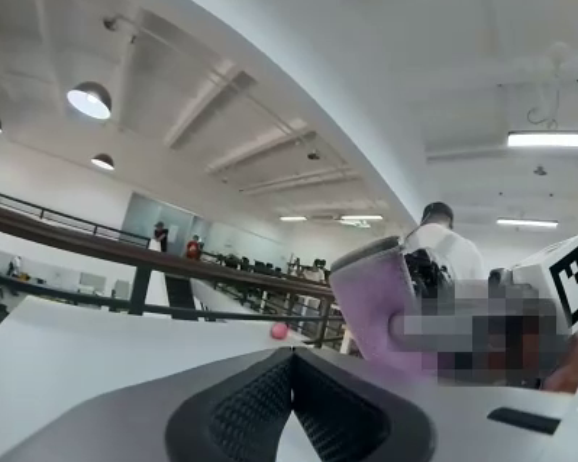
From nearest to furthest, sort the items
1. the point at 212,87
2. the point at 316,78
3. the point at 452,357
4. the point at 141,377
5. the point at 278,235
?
the point at 452,357, the point at 141,377, the point at 316,78, the point at 212,87, the point at 278,235

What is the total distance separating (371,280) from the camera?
0.172m

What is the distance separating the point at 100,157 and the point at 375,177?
5368mm

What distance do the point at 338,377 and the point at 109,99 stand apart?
9.624ft

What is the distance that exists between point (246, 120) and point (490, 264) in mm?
6180

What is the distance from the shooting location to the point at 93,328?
457 millimetres

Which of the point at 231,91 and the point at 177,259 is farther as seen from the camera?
the point at 231,91

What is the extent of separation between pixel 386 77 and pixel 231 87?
2.468 m

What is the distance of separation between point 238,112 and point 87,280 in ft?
17.529

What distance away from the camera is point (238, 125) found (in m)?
4.322

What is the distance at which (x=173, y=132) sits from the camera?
482.1 cm

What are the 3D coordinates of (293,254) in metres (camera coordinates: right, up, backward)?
(0.131, -0.702, -6.570)

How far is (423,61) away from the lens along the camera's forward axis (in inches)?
78.74

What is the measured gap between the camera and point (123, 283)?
4.906 metres

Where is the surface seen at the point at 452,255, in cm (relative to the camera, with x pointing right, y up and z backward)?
(79.2, -11.2, -91.3)

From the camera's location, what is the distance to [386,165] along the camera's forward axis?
2.187 m

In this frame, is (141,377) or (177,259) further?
(177,259)

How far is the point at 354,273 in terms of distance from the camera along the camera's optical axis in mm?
180

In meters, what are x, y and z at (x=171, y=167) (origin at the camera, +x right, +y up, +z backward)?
(-3.309, 1.831, -5.686)

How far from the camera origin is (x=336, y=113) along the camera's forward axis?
1548 millimetres

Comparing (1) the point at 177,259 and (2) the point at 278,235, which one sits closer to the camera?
(1) the point at 177,259

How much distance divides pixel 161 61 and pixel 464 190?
6103 millimetres

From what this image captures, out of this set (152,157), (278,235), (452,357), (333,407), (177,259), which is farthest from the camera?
(278,235)
